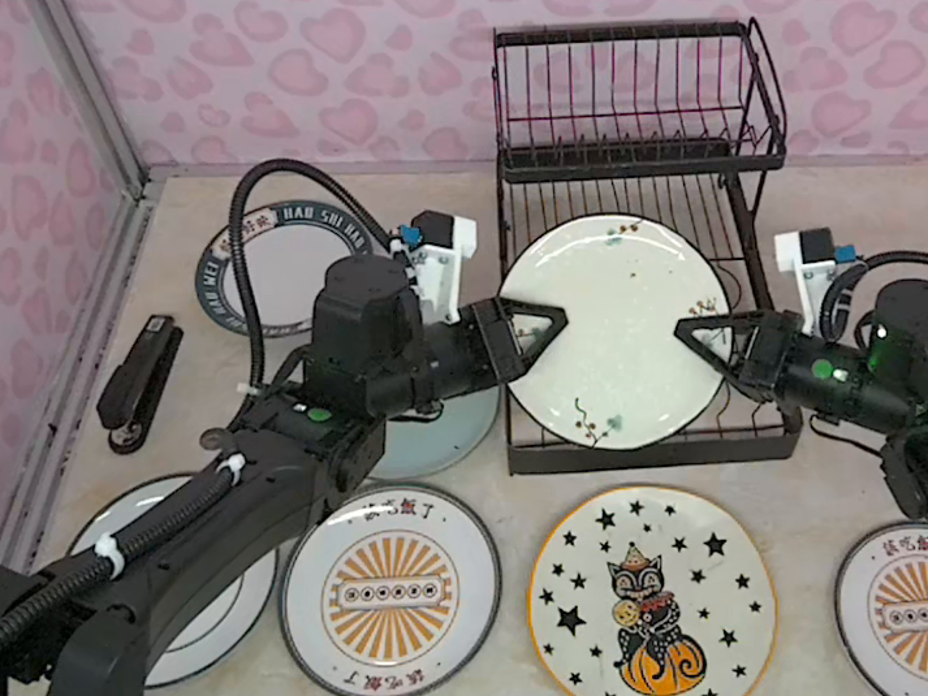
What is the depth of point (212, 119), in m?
1.21
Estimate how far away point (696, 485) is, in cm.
94.9
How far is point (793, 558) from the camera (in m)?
0.91
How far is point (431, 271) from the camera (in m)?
0.77
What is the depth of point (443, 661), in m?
0.84
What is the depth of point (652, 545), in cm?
90.6
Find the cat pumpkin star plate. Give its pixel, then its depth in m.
(655, 608), 0.872 m
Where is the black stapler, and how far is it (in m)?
(128, 405), 0.969 m
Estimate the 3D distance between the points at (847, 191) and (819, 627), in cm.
55.1
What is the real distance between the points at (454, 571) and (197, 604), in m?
0.41
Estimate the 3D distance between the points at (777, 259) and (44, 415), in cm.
80.8
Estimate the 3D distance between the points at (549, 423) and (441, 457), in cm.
20.8
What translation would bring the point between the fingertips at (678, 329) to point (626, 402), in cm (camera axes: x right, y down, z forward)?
-4.6, 5.7, -2.5
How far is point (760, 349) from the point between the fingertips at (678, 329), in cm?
7.9
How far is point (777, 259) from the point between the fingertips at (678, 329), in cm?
10.1
